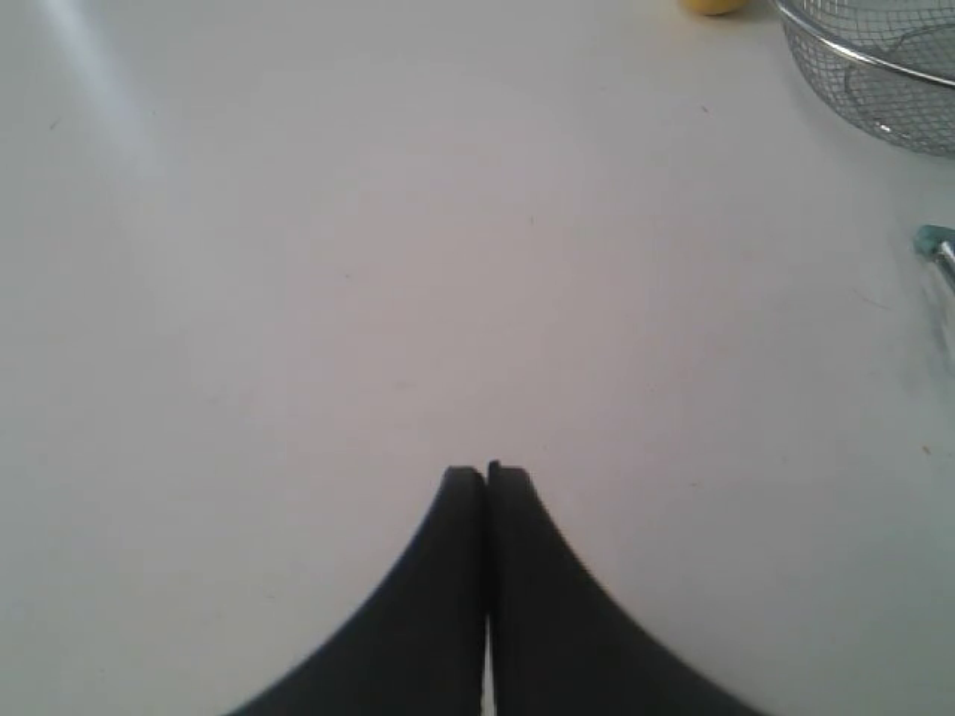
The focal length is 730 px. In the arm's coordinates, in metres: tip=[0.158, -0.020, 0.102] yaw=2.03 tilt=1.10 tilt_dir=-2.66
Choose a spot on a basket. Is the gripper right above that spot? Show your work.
Basket: pixel (876, 58)
Where the gripper would land: (498, 708)
Gap right in the image ≈ 0.150 m
Gap up in the image ≈ 0.209 m
Image right, in the arm's axes = (cos(yaw), sin(yaw)) = (cos(2.03), sin(2.03)) = (-0.443, 0.896)
Image up, in the arm's axes = (-sin(yaw), cos(yaw)) = (-0.896, -0.443)
Move = gap right · image right + gap up · image up = 0.150 · (-0.443, 0.896) + 0.209 · (-0.896, -0.443) = (-0.254, 0.042) m
New position = tip + move = (0.158, -0.020) + (-0.254, 0.042) = (-0.096, 0.022) m
Length of the move = √((-0.254)² + 0.042²) = 0.257 m
Lined up (within 0.02 m)? 0.257 ≥ 0.02, so no
